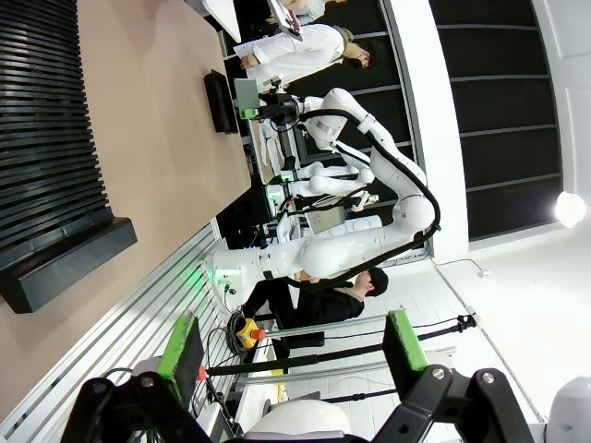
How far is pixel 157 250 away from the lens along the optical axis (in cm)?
48.7

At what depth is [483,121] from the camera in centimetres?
444.1

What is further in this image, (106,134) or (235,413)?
(235,413)

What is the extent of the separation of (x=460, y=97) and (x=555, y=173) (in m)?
2.339

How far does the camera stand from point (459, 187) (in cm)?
470.7

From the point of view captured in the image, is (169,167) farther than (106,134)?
Yes

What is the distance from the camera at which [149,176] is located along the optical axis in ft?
1.625

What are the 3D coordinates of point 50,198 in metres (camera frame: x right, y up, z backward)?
(-0.226, 0.026, -0.250)

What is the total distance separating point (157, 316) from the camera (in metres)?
0.694

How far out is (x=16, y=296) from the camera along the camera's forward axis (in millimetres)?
187

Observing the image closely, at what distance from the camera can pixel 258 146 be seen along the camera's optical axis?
2088mm

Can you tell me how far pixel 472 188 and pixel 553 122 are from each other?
6.692ft

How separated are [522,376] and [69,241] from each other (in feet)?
11.482

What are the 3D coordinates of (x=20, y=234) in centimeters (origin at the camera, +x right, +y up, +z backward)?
(-22.6, -0.7, -21.0)

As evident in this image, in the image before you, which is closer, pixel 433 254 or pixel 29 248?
pixel 29 248

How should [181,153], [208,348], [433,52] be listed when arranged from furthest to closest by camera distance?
1. [433,52]
2. [208,348]
3. [181,153]

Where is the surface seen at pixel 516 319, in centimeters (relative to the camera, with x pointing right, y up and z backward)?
(257.3, -108.2, -318.3)

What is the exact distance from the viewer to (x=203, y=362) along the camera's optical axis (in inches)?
33.22

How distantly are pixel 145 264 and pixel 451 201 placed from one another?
16.691 feet

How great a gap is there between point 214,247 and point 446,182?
4492 millimetres

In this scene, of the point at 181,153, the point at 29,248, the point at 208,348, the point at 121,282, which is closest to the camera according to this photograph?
the point at 29,248

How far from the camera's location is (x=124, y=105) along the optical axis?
440 millimetres

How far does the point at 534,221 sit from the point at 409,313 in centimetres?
314.7
